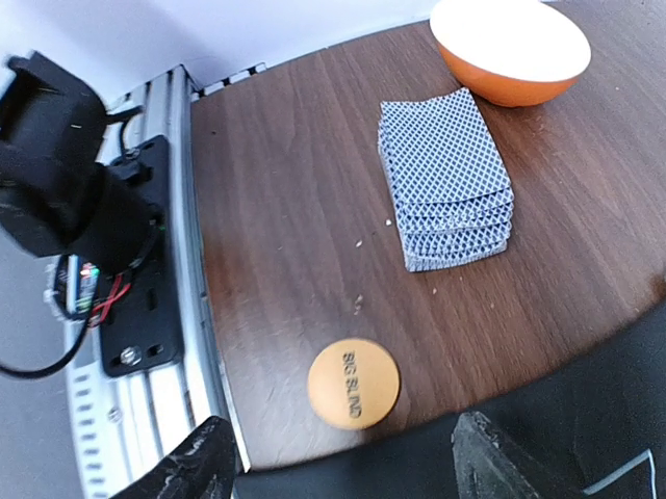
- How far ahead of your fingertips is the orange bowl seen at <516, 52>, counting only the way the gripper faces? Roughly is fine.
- approx. 22 centimeters
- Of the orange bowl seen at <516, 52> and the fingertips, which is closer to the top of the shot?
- the orange bowl seen at <516, 52>
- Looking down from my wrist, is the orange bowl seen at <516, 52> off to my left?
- no
